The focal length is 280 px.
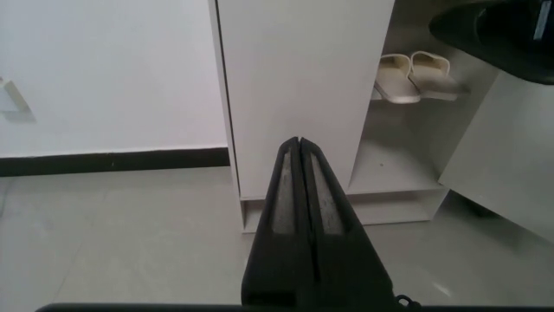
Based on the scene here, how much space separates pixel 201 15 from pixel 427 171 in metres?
0.683

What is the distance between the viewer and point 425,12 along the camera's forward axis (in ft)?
2.294

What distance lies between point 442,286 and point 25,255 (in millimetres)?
1045

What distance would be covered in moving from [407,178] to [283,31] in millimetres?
503

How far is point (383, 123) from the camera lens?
0.876m

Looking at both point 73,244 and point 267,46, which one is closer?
point 267,46

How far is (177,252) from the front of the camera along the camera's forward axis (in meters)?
0.725

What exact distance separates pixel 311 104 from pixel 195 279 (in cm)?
49.7

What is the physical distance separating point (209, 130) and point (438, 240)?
2.366ft

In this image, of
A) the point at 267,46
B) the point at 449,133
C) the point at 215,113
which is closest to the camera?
the point at 267,46

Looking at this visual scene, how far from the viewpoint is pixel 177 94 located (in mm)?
782

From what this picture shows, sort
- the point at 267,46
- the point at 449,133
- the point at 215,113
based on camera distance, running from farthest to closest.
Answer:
the point at 215,113 → the point at 449,133 → the point at 267,46

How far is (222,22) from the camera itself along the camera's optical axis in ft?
1.290

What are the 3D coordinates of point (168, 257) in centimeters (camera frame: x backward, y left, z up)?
(-71.5, 27.4, -25.2)

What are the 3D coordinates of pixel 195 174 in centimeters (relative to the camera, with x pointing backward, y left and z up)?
(-91.6, 26.2, -5.2)

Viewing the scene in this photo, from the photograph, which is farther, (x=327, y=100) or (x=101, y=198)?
(x=101, y=198)

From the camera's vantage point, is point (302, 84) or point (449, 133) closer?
point (302, 84)

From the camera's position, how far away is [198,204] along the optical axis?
0.836 m

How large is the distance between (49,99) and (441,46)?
40.35 inches

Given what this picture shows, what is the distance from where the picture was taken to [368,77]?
0.480 meters

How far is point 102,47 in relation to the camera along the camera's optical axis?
686 millimetres

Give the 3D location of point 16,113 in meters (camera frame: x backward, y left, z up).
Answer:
(-0.777, 0.716, 0.122)

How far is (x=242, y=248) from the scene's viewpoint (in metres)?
0.736
